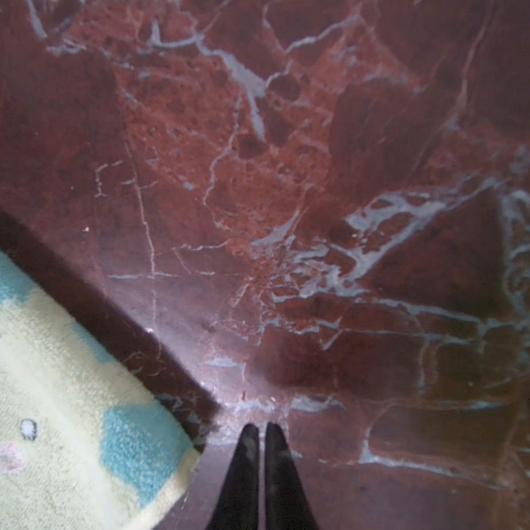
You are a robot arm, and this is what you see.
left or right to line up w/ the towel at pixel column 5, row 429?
left
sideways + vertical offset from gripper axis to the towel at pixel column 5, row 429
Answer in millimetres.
left: 110 millimetres, down: 32 millimetres
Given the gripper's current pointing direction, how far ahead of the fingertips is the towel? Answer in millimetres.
27 millimetres
